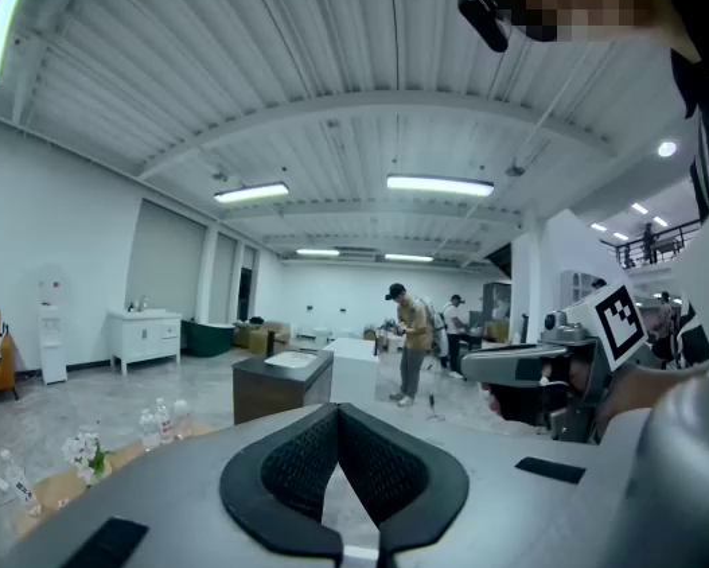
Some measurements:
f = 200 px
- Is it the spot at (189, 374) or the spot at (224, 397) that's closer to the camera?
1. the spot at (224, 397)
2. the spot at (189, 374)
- 1. the spot at (224, 397)
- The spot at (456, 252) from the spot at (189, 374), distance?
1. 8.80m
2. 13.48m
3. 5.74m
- 3. 5.74m
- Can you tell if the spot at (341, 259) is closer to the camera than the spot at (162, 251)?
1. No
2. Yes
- 1. No
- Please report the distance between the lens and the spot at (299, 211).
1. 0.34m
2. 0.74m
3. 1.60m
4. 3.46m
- 4. 3.46m
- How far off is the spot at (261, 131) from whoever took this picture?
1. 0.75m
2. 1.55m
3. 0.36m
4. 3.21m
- 2. 1.55m
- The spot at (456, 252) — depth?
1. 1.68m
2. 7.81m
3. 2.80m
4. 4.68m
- 4. 4.68m
